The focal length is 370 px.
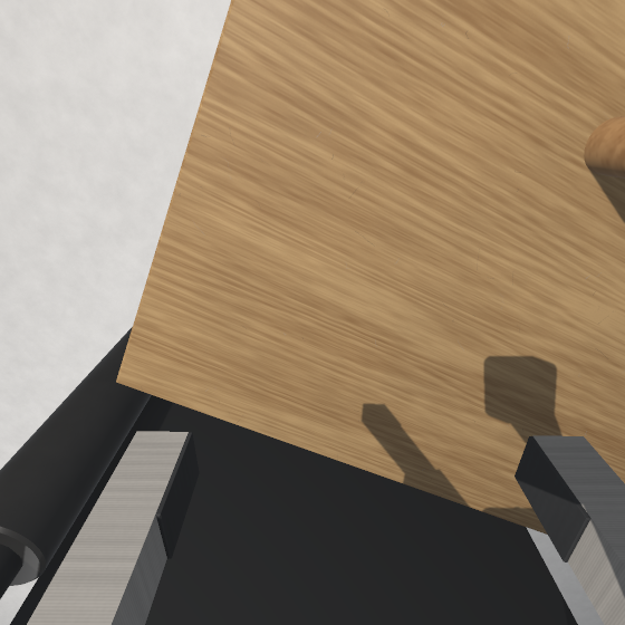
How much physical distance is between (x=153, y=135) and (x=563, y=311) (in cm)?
101.8

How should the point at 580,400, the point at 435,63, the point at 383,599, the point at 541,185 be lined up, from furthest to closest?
1. the point at 383,599
2. the point at 580,400
3. the point at 541,185
4. the point at 435,63

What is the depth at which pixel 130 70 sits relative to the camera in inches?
35.29

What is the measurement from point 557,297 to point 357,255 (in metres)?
0.134

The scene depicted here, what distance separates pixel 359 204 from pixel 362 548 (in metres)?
0.503

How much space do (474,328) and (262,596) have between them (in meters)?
0.386

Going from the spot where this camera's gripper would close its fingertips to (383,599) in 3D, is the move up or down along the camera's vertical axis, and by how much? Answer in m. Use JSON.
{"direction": "down", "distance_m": 0.329}

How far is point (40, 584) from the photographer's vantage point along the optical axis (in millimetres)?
345

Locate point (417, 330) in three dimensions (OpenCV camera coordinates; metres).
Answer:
(0.071, 0.012, 0.253)

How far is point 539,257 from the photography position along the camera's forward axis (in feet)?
0.756

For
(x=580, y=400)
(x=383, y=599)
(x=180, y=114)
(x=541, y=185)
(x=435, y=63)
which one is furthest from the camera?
(x=180, y=114)

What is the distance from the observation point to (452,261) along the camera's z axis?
0.761 ft

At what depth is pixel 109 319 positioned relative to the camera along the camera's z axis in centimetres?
119.1

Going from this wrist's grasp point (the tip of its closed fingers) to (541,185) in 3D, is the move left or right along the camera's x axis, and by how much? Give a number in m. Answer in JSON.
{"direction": "right", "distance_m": 0.117}

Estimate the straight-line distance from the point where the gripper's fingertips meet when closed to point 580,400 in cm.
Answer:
26.1

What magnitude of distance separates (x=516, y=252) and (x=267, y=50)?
0.588 ft

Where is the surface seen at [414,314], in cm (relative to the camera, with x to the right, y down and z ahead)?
(6.8, 0.1, 24.8)

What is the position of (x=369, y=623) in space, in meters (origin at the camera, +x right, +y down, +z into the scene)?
(0.068, 0.370, 0.446)

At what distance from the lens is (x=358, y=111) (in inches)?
7.72

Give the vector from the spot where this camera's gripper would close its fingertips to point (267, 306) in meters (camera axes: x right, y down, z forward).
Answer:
(-0.042, -0.042, 0.147)

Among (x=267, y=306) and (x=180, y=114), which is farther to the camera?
(x=180, y=114)

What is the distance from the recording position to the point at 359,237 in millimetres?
225

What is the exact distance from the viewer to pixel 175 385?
274 mm

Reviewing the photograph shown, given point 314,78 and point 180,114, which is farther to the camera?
point 180,114

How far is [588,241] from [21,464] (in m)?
0.514

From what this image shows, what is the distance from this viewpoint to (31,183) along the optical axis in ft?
3.314

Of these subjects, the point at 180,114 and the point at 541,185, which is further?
the point at 180,114
